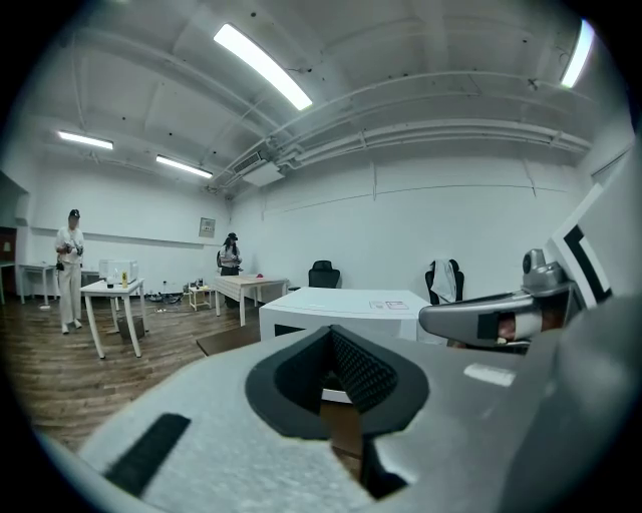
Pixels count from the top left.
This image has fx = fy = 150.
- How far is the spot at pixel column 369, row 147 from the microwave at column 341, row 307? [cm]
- 232.8 cm
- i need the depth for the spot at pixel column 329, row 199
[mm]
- 2595 mm
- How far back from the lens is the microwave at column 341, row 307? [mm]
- 370 mm
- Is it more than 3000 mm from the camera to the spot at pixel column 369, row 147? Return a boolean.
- false
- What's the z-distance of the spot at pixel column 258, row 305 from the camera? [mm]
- 3227 mm
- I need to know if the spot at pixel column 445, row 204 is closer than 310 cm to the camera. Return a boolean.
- true
